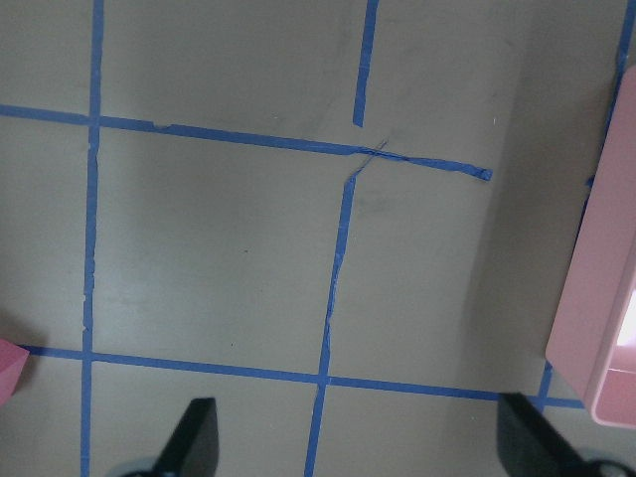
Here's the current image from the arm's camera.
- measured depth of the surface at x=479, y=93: 42.8 centimetres
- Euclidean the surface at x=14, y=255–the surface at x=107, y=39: 22.6 centimetres
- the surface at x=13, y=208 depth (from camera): 43.8 centimetres
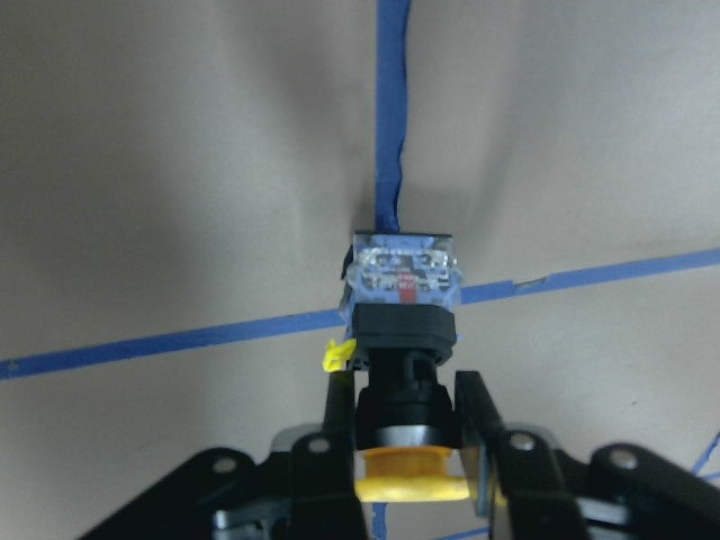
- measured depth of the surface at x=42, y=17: 12.6 centimetres
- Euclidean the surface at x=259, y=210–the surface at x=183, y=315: 5.3 centimetres
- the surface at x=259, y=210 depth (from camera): 17.2 centimetres
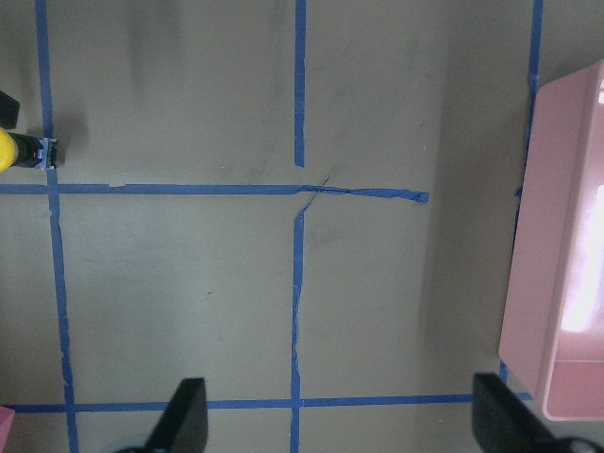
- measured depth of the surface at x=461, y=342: 48.7 centimetres
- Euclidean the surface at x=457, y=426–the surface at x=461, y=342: 10.3 centimetres
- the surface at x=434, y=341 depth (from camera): 48.4 centimetres
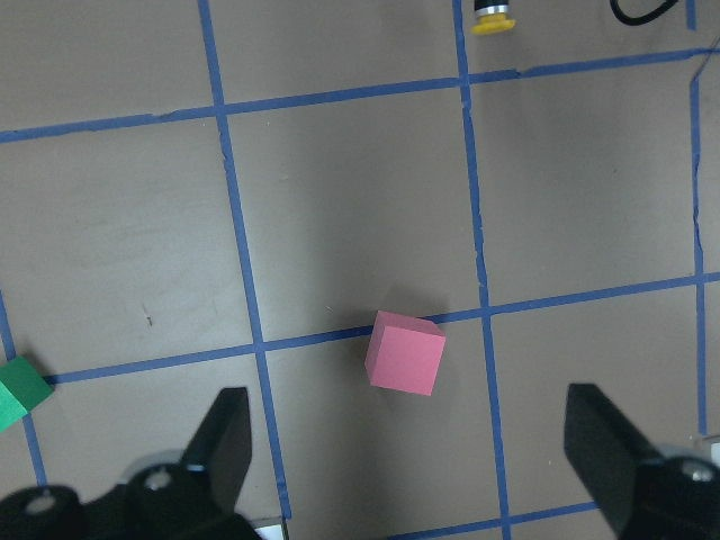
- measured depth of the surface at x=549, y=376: 56.8 centimetres
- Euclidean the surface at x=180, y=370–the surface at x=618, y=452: 48.4 centimetres
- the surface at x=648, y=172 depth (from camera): 54.8 centimetres
